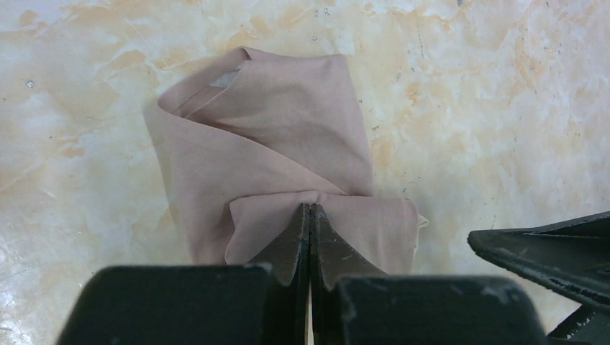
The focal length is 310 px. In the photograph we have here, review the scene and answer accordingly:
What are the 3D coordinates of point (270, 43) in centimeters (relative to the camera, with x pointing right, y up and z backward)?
(-2.1, 6.7, -16.1)

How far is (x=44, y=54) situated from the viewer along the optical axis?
0.12 meters

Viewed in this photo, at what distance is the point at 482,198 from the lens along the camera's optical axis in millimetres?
221

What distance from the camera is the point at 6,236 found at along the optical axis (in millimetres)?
114

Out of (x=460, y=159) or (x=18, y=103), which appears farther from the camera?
(x=460, y=159)

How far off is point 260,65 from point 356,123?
57 mm

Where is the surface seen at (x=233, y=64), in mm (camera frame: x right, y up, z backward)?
(-37, 52, -148)

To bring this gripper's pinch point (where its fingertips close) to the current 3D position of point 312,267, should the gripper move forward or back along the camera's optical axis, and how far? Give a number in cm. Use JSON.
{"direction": "back", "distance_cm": 7.1}

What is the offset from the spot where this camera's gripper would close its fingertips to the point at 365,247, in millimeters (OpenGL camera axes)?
(27, -17, -2)

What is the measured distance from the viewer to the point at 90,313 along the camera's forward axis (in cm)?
3.1

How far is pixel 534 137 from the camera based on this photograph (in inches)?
9.87

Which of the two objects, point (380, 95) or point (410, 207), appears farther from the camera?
point (380, 95)

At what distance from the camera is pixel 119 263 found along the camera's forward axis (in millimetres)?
132

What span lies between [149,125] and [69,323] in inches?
4.73

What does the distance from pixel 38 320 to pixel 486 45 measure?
304mm

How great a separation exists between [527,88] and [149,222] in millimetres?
287

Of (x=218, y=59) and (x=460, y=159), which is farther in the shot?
(x=460, y=159)

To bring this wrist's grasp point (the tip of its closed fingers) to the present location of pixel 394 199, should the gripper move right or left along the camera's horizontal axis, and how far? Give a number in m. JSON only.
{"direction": "right", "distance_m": 0.043}

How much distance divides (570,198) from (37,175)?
1.195 ft

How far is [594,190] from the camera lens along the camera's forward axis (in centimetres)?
28.3

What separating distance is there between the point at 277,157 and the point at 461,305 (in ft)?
0.40

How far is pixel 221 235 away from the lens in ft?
0.47

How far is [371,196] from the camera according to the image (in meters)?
0.17

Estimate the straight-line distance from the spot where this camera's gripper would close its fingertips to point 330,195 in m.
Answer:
0.01

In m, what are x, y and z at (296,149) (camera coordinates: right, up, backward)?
(-0.007, 0.012, -0.155)

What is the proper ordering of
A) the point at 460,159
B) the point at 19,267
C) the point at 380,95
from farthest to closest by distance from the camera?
the point at 460,159 > the point at 380,95 > the point at 19,267

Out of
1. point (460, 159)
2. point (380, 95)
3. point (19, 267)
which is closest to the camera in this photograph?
point (19, 267)
